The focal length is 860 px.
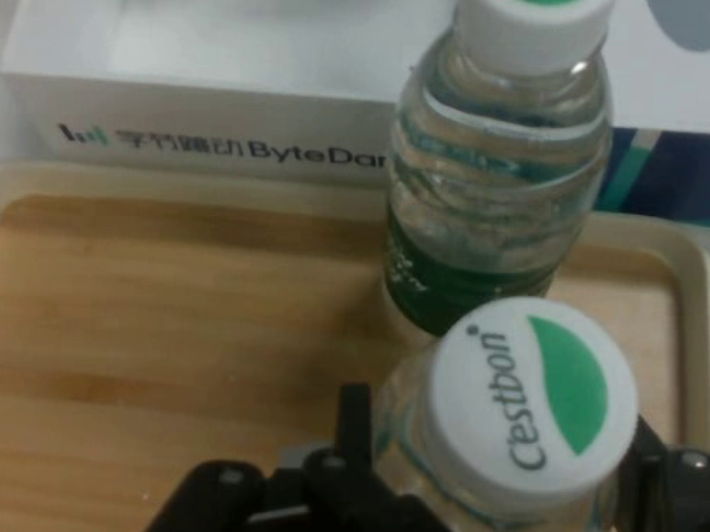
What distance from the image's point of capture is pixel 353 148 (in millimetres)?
324

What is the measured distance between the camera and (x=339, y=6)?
0.409m

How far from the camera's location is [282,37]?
0.404m

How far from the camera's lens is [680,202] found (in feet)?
1.102

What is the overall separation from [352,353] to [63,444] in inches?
4.64

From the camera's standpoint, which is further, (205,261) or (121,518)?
(205,261)

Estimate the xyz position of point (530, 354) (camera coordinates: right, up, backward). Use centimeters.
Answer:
(2.9, -1.5, -14.1)

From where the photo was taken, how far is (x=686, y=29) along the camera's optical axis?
38.1cm

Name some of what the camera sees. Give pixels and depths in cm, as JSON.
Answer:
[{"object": "white Cestbon cap", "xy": [520, 396], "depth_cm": 13.6}]

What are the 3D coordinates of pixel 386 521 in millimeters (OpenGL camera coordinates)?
(4, -32, -109)

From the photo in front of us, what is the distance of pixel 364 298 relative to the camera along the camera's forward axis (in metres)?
0.350

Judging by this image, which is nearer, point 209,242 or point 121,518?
point 121,518

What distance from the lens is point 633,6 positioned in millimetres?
387

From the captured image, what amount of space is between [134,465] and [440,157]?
0.607 feet

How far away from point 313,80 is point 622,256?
15.7 centimetres

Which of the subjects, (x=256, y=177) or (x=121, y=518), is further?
(x=256, y=177)

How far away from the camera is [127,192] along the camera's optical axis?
1.213 feet

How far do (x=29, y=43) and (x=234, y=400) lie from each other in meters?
0.159
